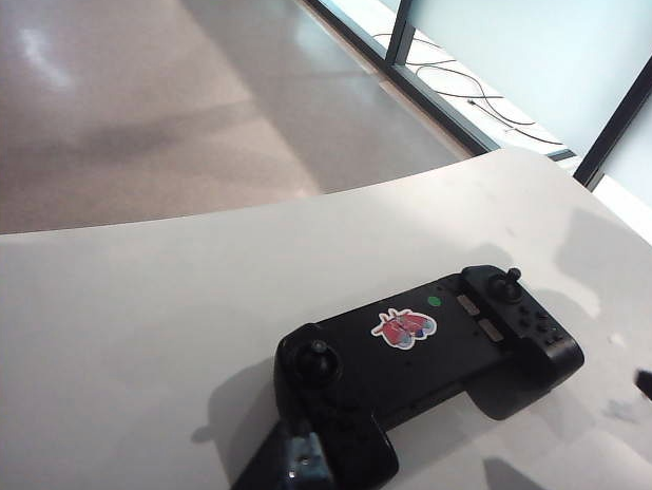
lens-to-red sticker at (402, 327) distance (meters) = 0.3
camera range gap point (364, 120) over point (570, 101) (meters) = 0.4
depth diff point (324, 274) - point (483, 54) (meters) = -1.4
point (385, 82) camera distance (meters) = 2.2
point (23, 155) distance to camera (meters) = 1.4
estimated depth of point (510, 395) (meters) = 0.4
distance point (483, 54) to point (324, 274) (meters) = 1.7
